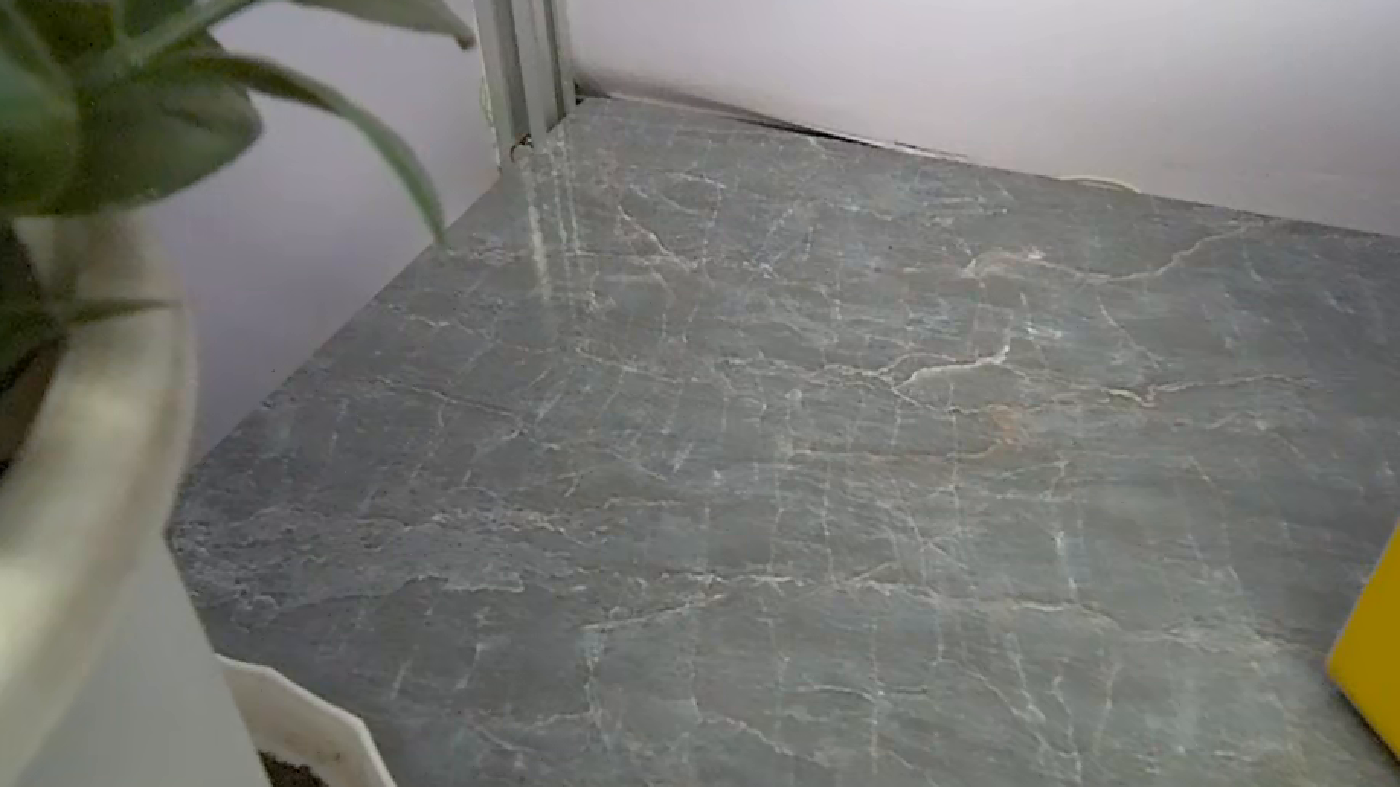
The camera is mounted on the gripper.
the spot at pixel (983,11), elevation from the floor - 5.2 centimeters.
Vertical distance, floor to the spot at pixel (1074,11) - 5.6 centimeters.
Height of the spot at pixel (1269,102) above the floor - 3.3 centimeters.
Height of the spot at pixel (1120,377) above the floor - 0.0 centimeters.
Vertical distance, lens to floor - 20.0 centimeters.
